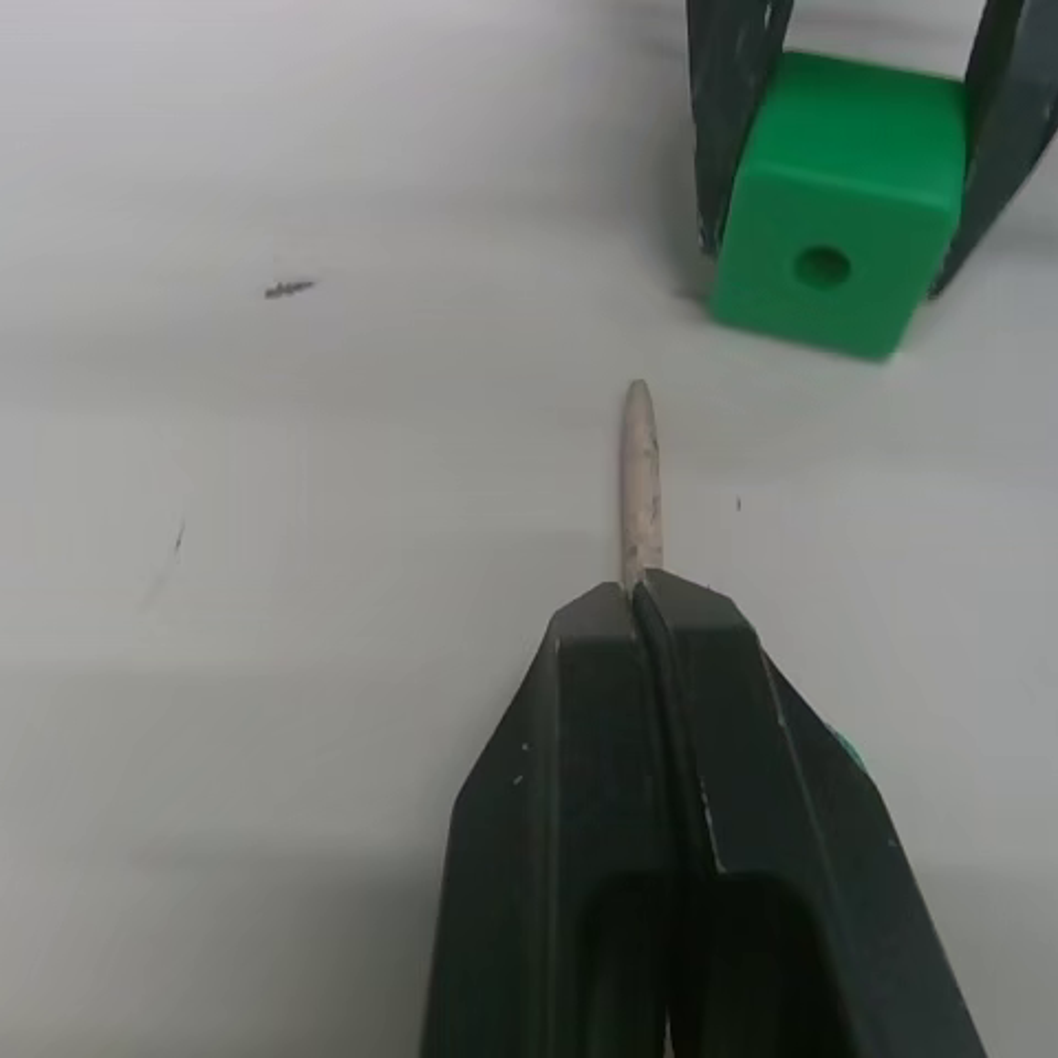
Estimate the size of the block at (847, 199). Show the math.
True span ~ 3.8 cm
Edges: (813, 343), (879, 66)
Span in pixels = sqrt((879 - 813)**2 + (343 - 66)**2) = 285 px
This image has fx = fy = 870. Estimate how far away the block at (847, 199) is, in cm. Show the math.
Distance from the camera = focal length * true span / span in pixels = 870 * 3.8 / 285 = 11.6 cm
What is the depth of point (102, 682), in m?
0.10
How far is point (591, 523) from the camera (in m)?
0.11
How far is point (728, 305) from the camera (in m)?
0.13
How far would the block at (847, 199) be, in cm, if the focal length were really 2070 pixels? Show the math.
Distance from the camera = focal length * true span / span in pixels = 2070 * 3.8 / 285 = 27.6 cm
